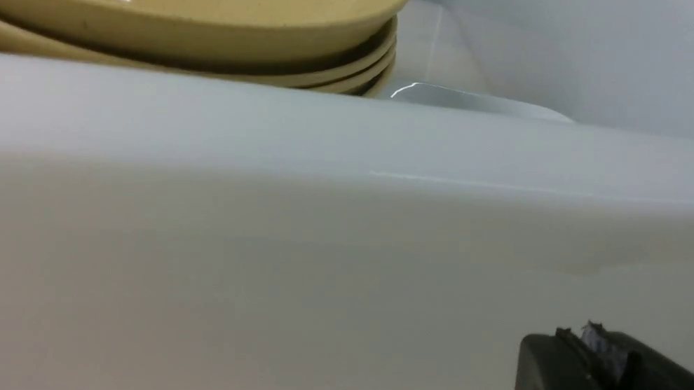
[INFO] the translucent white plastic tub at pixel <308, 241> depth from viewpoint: 16.6cm
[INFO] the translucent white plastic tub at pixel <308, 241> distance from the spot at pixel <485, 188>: 4.7cm
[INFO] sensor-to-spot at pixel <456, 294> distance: 18.7cm
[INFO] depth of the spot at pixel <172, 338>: 19.5cm
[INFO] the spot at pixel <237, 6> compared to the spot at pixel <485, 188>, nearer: the spot at pixel <485, 188>
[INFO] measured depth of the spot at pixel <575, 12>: 36.7cm
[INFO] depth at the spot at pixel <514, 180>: 15.9cm
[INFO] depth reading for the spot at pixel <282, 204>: 15.4cm
